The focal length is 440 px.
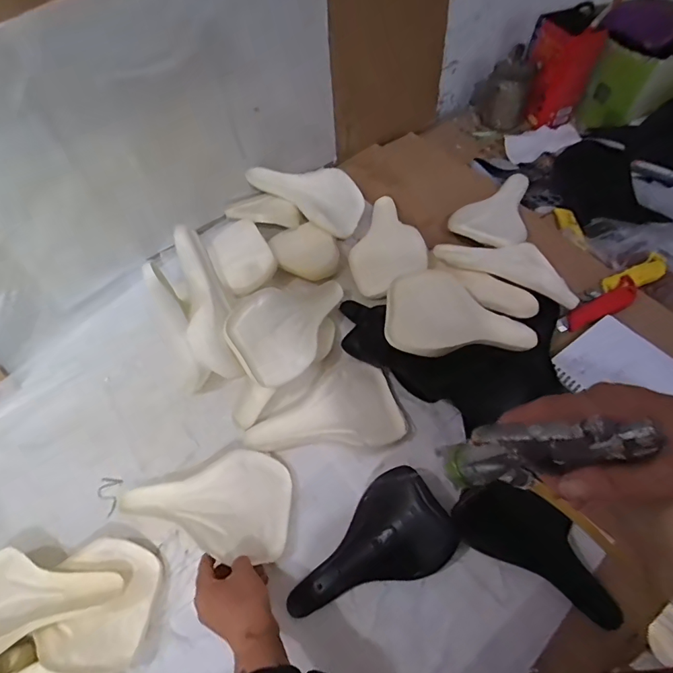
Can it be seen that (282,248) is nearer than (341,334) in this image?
No

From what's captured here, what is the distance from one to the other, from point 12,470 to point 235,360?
0.374m

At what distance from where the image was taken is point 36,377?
70.9 cm

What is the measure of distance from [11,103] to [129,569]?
23.47 inches

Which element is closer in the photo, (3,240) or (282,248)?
(3,240)

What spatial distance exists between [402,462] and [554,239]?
51.7 centimetres

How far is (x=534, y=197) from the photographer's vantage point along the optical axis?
915mm

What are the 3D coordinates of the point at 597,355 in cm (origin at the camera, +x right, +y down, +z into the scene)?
(38.4, 2.8, 67.0)

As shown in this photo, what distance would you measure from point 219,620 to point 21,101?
648mm

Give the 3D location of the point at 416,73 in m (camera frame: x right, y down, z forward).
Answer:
(0.191, -0.634, 1.065)

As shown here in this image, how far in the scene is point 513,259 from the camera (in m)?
0.724

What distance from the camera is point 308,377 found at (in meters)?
0.678

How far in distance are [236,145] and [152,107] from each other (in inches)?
6.60

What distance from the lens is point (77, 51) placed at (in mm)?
537

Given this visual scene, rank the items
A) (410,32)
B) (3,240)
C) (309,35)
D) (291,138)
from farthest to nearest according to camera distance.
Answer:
1. (410,32)
2. (291,138)
3. (309,35)
4. (3,240)

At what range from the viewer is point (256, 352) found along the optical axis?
0.661 meters

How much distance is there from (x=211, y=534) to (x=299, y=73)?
74.6cm

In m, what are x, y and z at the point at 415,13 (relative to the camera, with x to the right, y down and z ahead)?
(0.177, -0.727, 0.992)

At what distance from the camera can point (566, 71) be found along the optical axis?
97.6 centimetres

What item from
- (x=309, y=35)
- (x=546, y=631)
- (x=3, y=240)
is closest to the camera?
(x=546, y=631)

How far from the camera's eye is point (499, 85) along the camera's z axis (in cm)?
103.6

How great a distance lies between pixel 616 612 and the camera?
20.90 inches

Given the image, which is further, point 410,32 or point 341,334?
point 410,32
